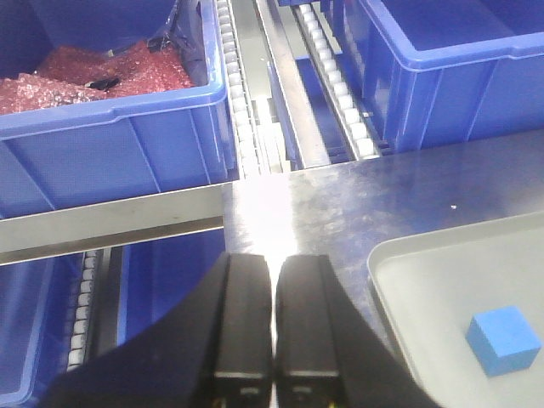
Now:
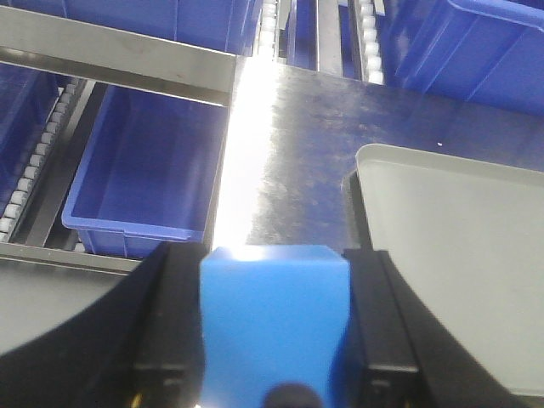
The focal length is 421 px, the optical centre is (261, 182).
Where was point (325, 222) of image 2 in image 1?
hidden
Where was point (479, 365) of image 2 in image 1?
on the gripper
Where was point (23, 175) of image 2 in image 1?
[75, 332]
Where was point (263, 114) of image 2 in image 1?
[262, 245]
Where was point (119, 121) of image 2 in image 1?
[146, 248]
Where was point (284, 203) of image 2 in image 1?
hidden
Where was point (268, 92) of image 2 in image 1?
[260, 216]
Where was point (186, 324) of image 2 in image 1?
on the gripper
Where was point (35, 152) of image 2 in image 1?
[79, 305]
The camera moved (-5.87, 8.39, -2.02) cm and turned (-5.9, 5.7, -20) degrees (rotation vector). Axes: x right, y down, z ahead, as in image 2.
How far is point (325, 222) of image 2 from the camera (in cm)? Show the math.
In image 1: hidden, so can't triangulate
Estimated depth ≈ 37.9 cm
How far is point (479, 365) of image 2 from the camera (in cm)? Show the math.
In image 1: it moves with the camera, so can't triangulate
Estimated depth ≈ 7.5 cm
